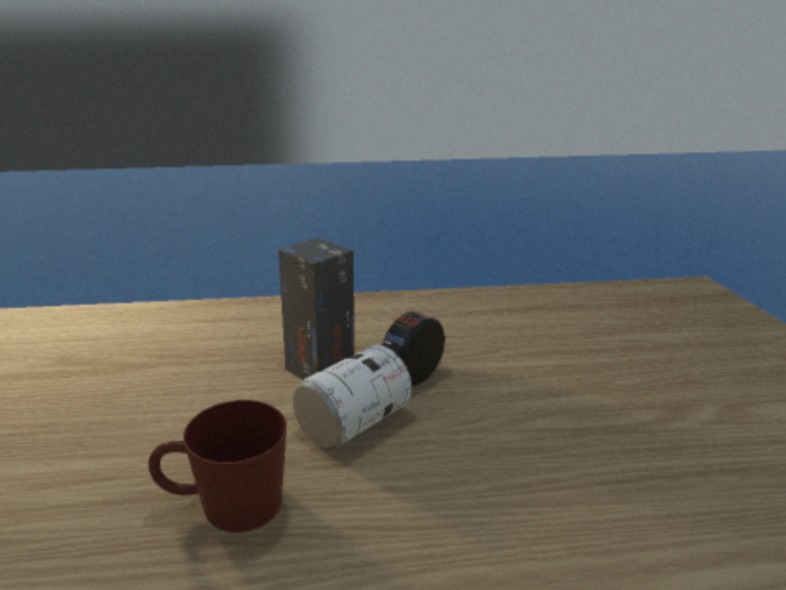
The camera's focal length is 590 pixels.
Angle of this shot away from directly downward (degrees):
65
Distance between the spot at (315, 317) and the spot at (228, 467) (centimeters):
23
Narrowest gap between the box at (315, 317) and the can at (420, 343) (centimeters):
4
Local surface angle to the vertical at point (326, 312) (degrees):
0
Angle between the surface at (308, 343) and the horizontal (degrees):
90
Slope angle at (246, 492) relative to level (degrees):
84
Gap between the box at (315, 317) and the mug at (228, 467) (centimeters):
15
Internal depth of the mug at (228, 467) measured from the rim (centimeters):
8
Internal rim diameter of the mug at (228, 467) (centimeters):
8
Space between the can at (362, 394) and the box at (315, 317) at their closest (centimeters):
4
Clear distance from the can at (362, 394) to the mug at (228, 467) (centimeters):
6
